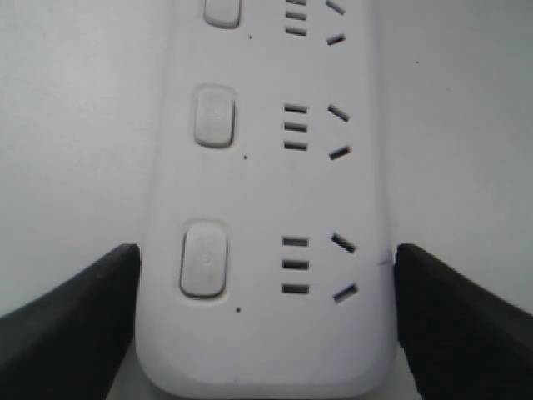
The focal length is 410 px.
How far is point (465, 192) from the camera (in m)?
0.163
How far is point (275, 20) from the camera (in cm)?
13.6
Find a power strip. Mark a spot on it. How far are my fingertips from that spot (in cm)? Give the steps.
Where the fingertips would meet: pixel (270, 290), depth ≈ 12.0 cm
Power strip: pixel (265, 302), depth ≈ 10.7 cm
Ahead = object depth - fingertip depth = 10.7 - 12.0 = -1.3 cm
Right of the fingertips ≈ -0.2 cm
Down from the fingertips ≈ 0.0 cm
Straight-line distance = √(ahead² + right² + down²) = √((-1.3)² + (-0.2)² + 0.0²) = 1.3 cm
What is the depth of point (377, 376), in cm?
10.7
